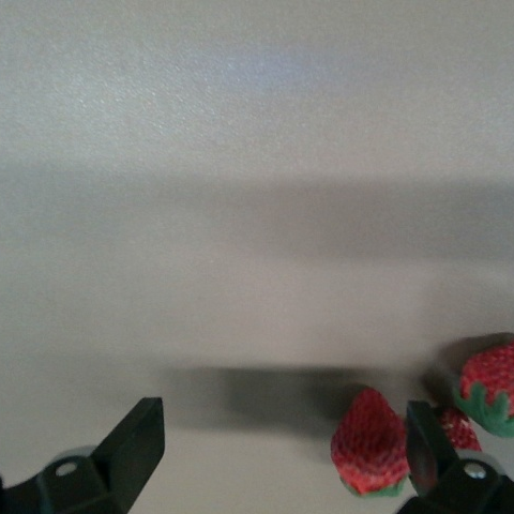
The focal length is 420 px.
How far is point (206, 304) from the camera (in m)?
0.171
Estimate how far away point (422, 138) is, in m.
0.153
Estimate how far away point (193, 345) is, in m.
0.175
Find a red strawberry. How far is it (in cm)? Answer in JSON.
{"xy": [502, 395], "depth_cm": 15.2}
